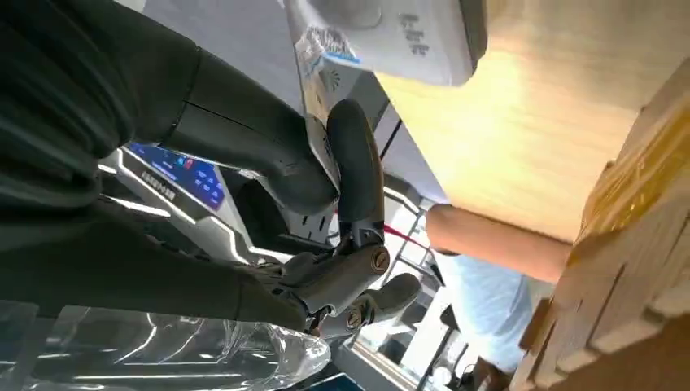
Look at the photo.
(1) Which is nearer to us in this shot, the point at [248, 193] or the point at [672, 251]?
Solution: the point at [672, 251]
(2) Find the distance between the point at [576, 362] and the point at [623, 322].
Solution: around 1.2 inches
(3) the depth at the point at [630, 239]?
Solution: around 3.4 inches
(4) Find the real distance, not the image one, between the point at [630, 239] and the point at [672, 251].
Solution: around 1.1 inches
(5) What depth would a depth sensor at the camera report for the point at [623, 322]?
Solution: around 2.6 inches
